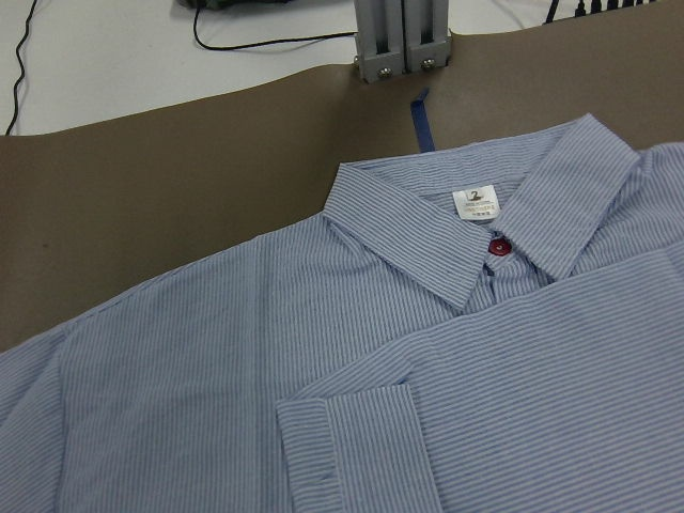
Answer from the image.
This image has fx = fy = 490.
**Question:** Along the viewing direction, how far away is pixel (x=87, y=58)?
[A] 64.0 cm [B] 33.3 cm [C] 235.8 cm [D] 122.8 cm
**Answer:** A

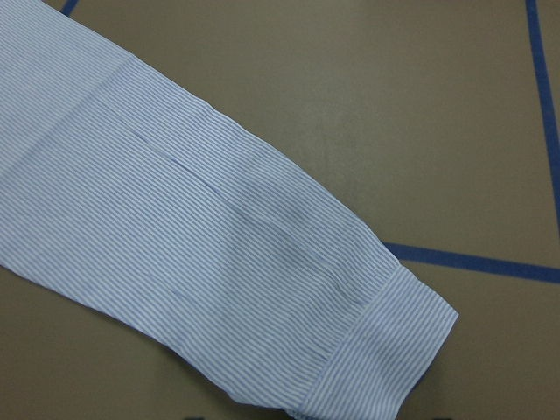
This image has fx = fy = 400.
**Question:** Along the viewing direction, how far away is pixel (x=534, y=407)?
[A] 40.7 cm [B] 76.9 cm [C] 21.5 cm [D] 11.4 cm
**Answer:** C

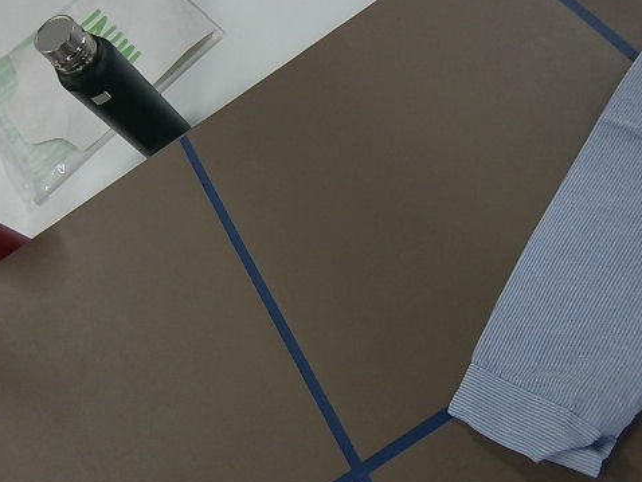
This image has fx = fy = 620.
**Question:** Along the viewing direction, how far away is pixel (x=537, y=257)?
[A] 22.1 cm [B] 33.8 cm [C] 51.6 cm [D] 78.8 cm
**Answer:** C

